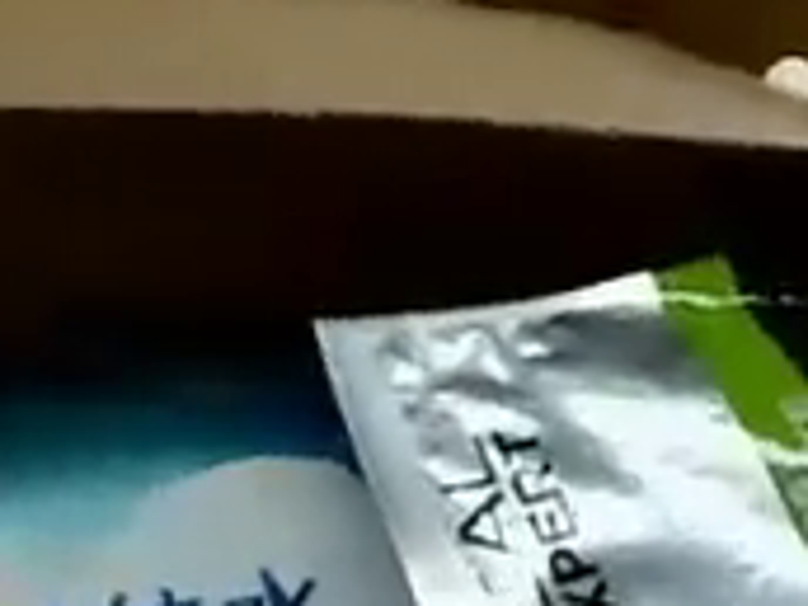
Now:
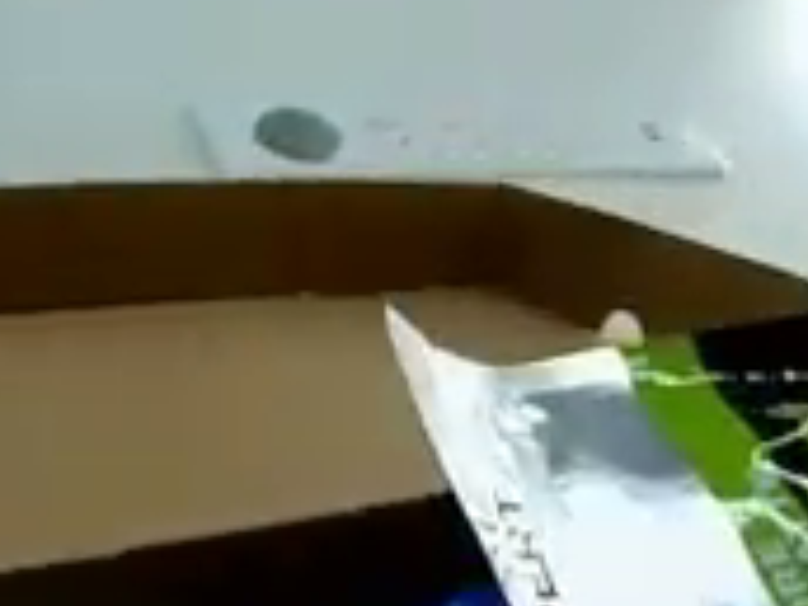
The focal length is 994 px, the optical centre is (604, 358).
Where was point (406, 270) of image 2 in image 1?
out of view
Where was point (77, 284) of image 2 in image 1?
out of view
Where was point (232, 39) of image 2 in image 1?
out of view
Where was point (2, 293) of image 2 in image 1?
out of view
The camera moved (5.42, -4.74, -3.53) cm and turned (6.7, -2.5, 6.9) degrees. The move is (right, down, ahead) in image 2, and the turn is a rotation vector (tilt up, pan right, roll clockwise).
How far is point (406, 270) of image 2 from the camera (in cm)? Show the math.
Same point in image 1: out of view, so can't triangulate
Depth by eye ≈ 35.3 cm
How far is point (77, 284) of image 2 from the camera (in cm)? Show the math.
Same point in image 1: out of view, so can't triangulate
Depth by eye ≈ 27.9 cm
